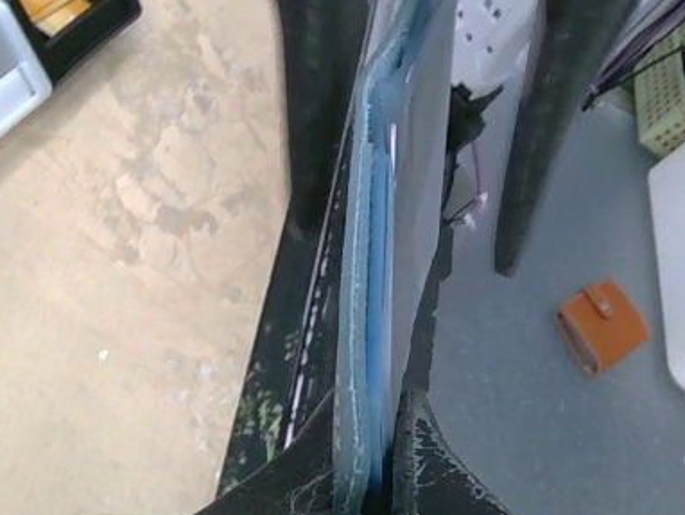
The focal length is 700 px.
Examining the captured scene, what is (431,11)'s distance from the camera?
154mm

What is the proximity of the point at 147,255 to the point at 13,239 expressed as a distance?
8.8 cm

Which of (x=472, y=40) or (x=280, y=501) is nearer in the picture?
(x=280, y=501)

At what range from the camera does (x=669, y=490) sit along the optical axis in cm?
64.4

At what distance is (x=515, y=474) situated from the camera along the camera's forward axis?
573mm

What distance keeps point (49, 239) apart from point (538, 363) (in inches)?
16.88

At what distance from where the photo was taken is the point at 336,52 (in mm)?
139

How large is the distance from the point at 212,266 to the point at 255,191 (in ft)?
0.29

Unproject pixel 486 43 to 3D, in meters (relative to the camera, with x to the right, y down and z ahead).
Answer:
(0.110, -0.161, 0.525)

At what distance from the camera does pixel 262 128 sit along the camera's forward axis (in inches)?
25.46

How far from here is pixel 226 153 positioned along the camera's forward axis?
61.4 centimetres

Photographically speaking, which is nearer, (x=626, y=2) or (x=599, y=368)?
(x=626, y=2)

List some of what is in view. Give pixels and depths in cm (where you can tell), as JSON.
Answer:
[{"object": "dark grey credit card", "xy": [420, 158]}, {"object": "card holder", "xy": [363, 302], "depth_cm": 10.1}]

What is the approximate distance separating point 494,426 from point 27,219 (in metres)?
0.40

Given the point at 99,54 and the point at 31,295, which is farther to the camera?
the point at 99,54

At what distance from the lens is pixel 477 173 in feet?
2.41

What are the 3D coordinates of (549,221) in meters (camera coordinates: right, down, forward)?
(0.230, -0.040, 0.758)

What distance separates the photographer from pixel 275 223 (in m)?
0.60
